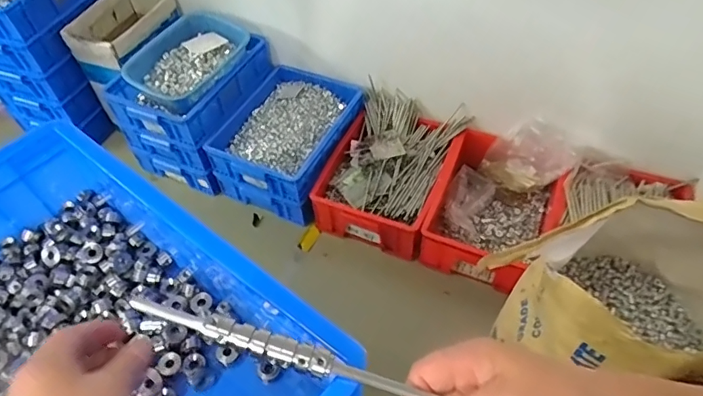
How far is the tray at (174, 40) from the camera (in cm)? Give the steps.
Edge pixels: (148, 96), (229, 21)
Real size ≈ 33.3 cm
Apparent size = √((229 − 148)² + (96 − 21)²) = 110 px
Focal length ≈ 520 px
Distance from the camera = focal length × real size / apparent size = 520 × 33.3 / 110 = 157.4 cm
